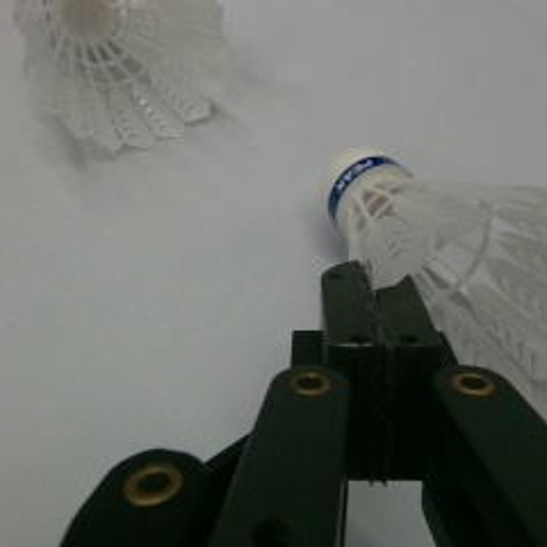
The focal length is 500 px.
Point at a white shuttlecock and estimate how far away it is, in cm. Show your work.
Pixel: (124, 58)
Endpoints: (33, 76), (219, 76)
Size in the image = 219 − 33 = 186 px
Actual size ≈ 7.4 cm
Depth = focal length × actual size ÷ size in the image = 500 × 7.4 ÷ 186 = 19.9 cm
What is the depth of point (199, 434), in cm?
11.6
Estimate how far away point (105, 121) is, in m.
0.18
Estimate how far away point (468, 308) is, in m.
0.10
